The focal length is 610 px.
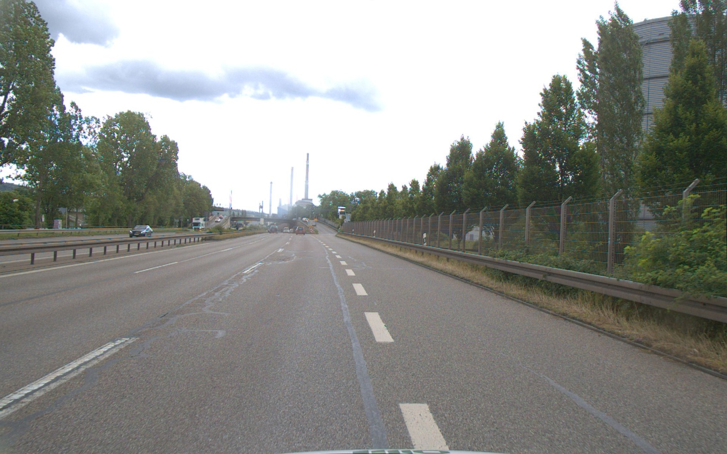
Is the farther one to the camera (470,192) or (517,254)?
(470,192)

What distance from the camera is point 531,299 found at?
509 inches

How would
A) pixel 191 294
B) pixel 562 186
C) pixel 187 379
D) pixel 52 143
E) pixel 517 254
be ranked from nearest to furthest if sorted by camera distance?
pixel 187 379 → pixel 191 294 → pixel 517 254 → pixel 562 186 → pixel 52 143

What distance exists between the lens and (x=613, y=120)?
38.0 meters

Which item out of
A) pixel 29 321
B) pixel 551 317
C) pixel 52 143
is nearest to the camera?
pixel 29 321

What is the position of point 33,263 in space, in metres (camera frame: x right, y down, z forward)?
(-13.47, 1.53, 24.53)

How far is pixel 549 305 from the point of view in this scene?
1192 centimetres

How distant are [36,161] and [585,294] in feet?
255

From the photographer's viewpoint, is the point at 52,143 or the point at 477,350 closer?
the point at 477,350

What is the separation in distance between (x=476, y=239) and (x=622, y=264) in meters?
11.2

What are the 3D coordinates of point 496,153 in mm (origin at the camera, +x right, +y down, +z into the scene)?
(6252, -3273, 30185)

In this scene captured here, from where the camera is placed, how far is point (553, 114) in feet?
74.5

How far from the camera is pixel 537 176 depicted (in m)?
22.0

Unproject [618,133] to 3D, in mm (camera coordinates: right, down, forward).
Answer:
(15304, -5261, 37558)

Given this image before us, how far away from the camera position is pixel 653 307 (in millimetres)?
9703

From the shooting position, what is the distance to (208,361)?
22.5ft

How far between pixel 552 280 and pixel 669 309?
437cm

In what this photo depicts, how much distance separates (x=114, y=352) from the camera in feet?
24.1

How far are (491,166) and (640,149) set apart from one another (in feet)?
47.2

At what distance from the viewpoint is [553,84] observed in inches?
900

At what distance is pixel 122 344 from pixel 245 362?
1.99m

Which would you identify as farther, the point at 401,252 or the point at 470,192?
the point at 401,252

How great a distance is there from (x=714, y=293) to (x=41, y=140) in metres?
67.9
